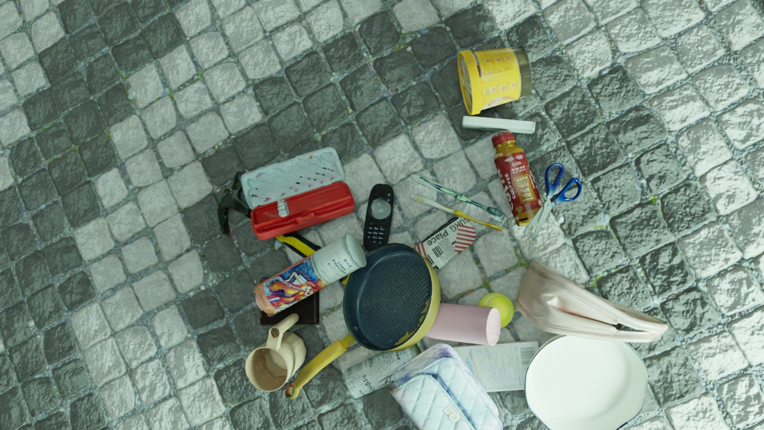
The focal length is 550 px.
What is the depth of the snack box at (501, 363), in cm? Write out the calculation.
Edges: (455, 350), (538, 344)
Actual size ≈ 15.3 cm
Size in the image = sqrt((538 - 455)^2 + (350 - 344)^2) = 83 px
Depth = focal length * actual size / size in the image = 550 * 15.3 / 83 = 101.4 cm
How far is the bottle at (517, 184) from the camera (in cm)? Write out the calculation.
Edges: (499, 133), (530, 221)
Actual size ≈ 17.4 cm
Size in the image = sqrt((530 - 499)^2 + (221 - 133)^2) = 93 px
Depth = focal length * actual size / size in the image = 550 * 17.4 / 93 = 102.9 cm
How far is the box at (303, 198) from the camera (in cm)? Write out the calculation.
Edges: (246, 202), (343, 171)
Actual size ≈ 20.2 cm
Size in the image = sqrt((343 - 246)^2 + (202 - 171)^2) = 102 px
Depth = focal length * actual size / size in the image = 550 * 20.2 / 102 = 108.9 cm
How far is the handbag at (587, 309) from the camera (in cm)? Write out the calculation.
Edges: (522, 276), (658, 339)
Actual size ≈ 25.0 cm
Size in the image = sqrt((658 - 522)^2 + (339 - 276)^2) = 150 px
Depth = focal length * actual size / size in the image = 550 * 25.0 / 150 = 91.7 cm
